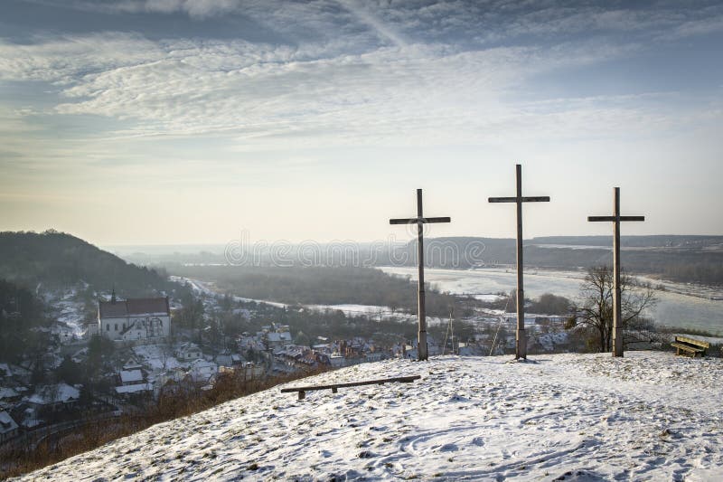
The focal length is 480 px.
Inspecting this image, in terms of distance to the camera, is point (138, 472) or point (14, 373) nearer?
point (138, 472)

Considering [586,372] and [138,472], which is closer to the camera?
[138,472]

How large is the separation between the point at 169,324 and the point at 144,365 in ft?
61.5

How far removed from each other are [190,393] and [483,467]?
593 inches

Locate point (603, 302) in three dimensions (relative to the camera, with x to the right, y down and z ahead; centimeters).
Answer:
(1022, 260, 2022)

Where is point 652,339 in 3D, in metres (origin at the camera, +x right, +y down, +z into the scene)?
(11.26, 3.81, 18.47)

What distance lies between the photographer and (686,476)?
17.3 ft

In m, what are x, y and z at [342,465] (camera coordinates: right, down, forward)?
(-0.25, 2.92, 6.23)

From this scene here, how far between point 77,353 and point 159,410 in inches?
1678

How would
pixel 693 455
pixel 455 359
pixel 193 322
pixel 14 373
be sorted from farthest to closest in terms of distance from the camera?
pixel 193 322 > pixel 14 373 > pixel 455 359 > pixel 693 455

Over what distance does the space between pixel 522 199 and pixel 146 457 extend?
11613 millimetres

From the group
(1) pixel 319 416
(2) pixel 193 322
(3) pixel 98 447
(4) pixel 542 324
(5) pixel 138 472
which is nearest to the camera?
(5) pixel 138 472

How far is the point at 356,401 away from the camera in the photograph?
9797 millimetres

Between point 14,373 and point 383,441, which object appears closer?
point 383,441

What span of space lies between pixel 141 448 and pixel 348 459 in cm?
502

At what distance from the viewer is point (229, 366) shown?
4344cm

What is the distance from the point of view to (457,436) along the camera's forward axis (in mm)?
7012

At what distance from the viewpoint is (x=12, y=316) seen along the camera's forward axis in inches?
2156

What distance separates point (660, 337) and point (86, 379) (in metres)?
44.1

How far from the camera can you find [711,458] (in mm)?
5750

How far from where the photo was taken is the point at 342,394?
34.9ft

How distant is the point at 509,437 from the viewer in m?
6.80

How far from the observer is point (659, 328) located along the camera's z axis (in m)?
33.4
